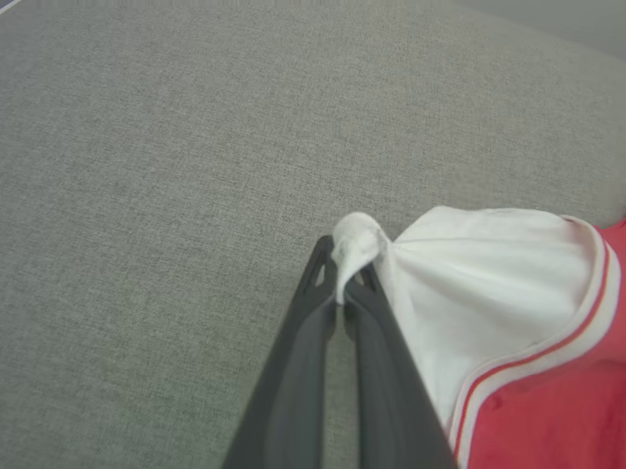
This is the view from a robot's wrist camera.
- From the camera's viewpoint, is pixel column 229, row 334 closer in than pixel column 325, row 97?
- Yes.
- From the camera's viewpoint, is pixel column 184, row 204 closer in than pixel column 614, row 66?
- Yes.
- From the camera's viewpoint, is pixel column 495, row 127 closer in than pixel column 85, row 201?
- No.
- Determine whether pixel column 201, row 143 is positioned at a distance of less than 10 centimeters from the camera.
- No.
